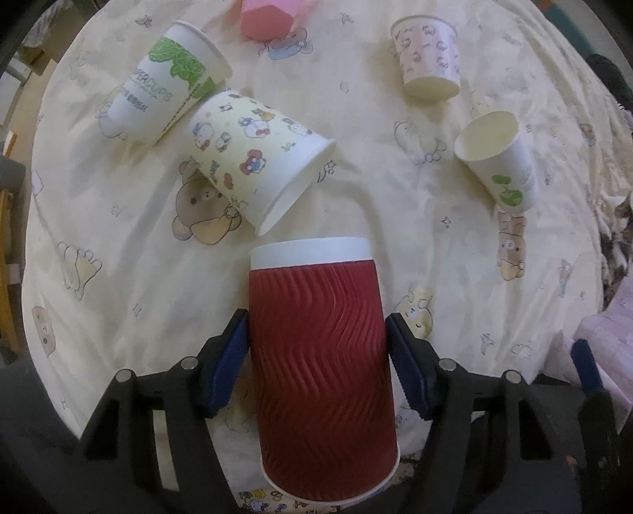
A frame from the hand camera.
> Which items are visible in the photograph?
Several paper cups, a pink object, a patterned cloth and a black gripper with blue parts are visible.
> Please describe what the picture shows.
A black and blue gripper is positioned around a red ridged paper cup, with several other printed paper cups lying beyond it on a cream, cartoon-patterned cloth.
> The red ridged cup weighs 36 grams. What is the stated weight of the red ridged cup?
The red ridged cup weighs 36 grams.
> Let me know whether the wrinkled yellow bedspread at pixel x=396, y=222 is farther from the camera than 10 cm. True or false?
True.
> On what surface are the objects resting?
A cream cloth printed with cartoon animals.
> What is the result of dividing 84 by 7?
Twelve.
